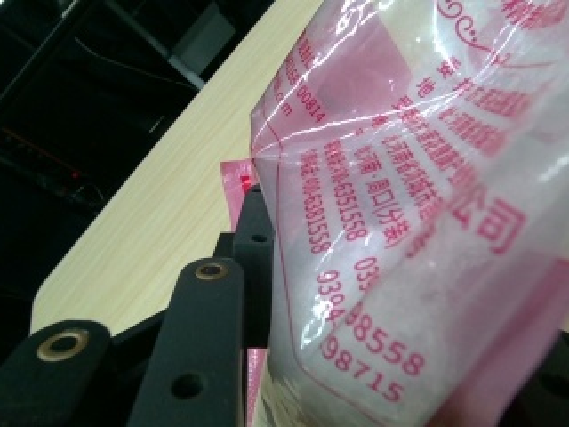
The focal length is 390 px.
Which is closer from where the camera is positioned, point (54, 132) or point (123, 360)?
point (123, 360)

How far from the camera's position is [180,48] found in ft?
4.913

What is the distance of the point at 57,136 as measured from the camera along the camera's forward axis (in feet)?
5.234

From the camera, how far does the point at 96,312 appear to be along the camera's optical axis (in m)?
0.358

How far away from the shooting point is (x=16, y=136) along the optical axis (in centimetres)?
157.6

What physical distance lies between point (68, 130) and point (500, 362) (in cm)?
179.6

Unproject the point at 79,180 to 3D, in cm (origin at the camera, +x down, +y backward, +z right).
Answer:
(-14.9, -175.6, -92.8)

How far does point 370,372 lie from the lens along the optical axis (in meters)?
0.063

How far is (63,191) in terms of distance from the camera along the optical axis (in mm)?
1696

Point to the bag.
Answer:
(452, 205)

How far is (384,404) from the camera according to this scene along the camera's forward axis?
0.061m

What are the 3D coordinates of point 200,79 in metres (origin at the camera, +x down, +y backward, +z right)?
(-0.548, -1.574, -0.343)

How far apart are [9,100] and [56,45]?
0.178 metres

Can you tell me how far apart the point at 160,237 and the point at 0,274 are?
1.229 metres

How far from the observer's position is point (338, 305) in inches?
2.86

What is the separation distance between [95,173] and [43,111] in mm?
397

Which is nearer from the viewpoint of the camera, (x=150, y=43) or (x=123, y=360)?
(x=123, y=360)

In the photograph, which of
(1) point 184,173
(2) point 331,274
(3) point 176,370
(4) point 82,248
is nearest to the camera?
(3) point 176,370
